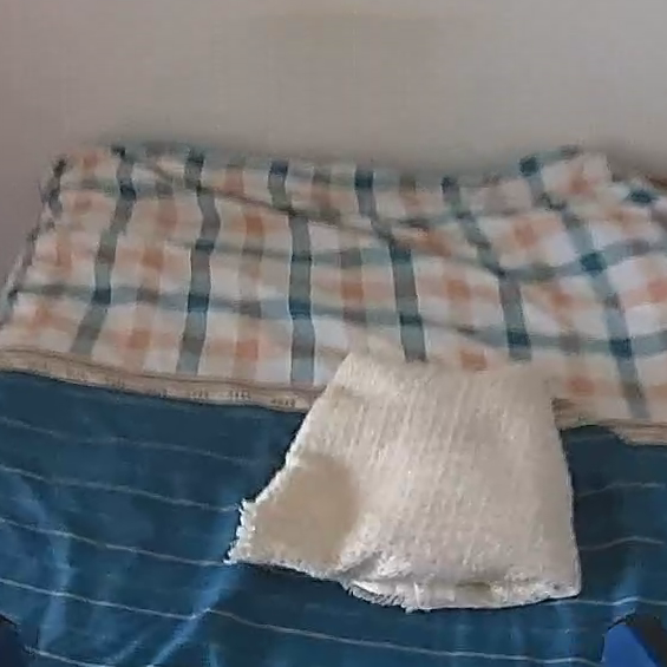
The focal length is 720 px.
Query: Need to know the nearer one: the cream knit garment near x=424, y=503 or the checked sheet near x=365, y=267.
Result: The cream knit garment.
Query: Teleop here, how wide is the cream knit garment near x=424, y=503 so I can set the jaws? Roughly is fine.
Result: Looks like 29 cm.
